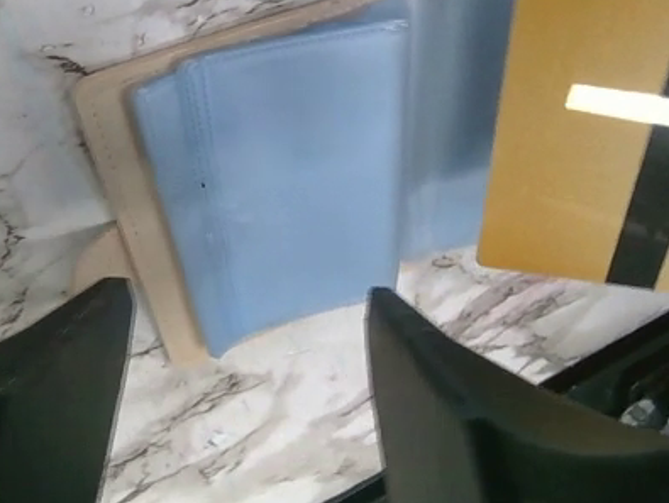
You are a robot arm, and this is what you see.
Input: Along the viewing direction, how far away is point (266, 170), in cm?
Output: Roughly 17.1cm.
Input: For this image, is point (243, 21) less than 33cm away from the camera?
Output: Yes.
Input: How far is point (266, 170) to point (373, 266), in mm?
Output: Roughly 59mm.
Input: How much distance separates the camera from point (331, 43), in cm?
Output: Roughly 15.8cm.
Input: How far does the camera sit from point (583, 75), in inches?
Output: Roughly 6.0in.
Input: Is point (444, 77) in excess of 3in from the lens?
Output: Yes.
